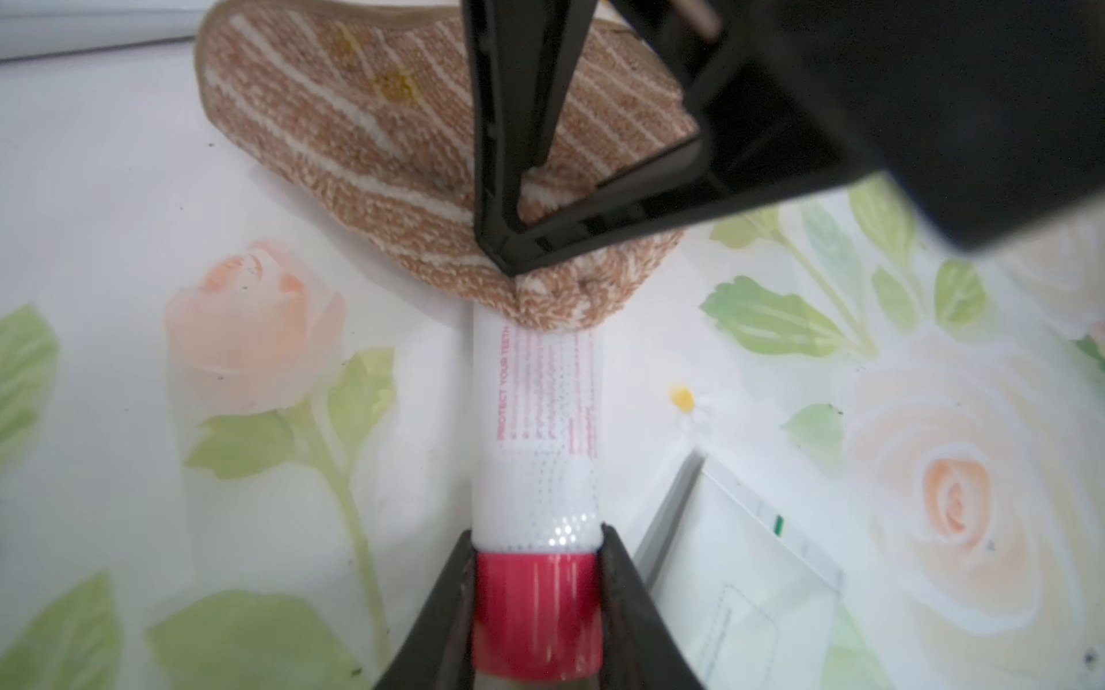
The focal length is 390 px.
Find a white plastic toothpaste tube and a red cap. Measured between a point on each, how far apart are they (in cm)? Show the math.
White plastic toothpaste tube: pixel (535, 501), depth ~ 8.3 cm
Red cap: pixel (538, 614), depth ~ 7.6 cm
Offset in the image plane ~ 1.8 cm
Depth offset = 8.3 - 7.6 = 0.7 cm
Total distance = sqrt(offset in the image plane**2 + depth offset**2) = sqrt(1.8**2 + 0.7**2) = 1.9 cm
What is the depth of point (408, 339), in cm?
11.1
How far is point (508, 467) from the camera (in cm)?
8.6
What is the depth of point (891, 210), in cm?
16.5
